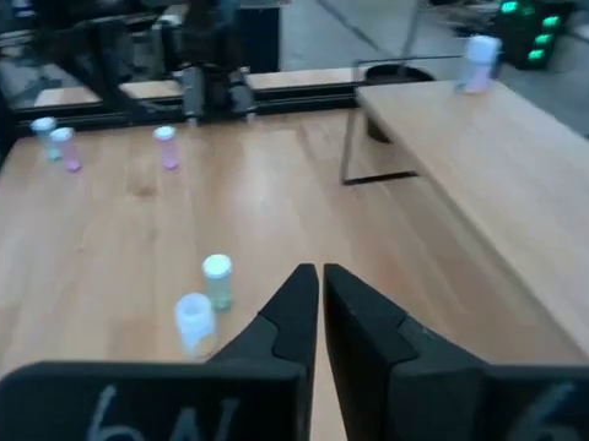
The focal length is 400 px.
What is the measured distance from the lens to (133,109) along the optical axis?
2.351 ft

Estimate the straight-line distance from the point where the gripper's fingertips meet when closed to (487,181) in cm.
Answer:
30.7

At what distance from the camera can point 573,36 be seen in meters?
3.432

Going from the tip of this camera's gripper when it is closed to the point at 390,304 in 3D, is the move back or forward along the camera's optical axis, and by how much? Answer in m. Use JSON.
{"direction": "back", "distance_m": 0.027}

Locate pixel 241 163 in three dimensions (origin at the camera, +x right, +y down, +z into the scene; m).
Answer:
(-0.086, -0.092, 0.635)

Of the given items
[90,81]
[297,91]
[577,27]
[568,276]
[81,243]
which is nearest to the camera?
[568,276]

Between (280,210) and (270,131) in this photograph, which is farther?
(270,131)

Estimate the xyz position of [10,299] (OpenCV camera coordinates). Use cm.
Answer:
(-31.2, 8.7, 42.0)

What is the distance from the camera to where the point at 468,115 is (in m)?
0.459

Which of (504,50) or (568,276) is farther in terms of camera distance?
(504,50)

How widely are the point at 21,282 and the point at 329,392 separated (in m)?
0.363

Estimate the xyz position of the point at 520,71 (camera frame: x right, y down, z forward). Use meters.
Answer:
(1.875, -1.236, 3.312)

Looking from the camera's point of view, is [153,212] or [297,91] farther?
[297,91]

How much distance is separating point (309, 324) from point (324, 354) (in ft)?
1.104

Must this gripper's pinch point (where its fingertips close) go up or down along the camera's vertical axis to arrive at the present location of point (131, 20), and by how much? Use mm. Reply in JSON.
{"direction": "up", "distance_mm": 221}

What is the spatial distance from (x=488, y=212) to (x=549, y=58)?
3971 millimetres

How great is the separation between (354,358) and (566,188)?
36.5cm

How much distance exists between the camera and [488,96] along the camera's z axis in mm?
501

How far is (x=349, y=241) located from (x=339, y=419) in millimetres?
223

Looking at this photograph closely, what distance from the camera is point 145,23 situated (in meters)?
0.409

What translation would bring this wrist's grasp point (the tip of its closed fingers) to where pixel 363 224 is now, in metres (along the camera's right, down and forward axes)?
(0.085, -0.012, 0.425)

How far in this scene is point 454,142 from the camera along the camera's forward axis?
0.413 m

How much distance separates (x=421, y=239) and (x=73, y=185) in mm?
503

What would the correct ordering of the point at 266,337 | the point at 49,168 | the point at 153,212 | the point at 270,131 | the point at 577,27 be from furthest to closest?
1. the point at 577,27
2. the point at 270,131
3. the point at 49,168
4. the point at 153,212
5. the point at 266,337

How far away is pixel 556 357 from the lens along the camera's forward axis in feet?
1.305

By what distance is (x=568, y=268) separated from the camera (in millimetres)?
284

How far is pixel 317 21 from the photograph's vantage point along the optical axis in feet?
12.606
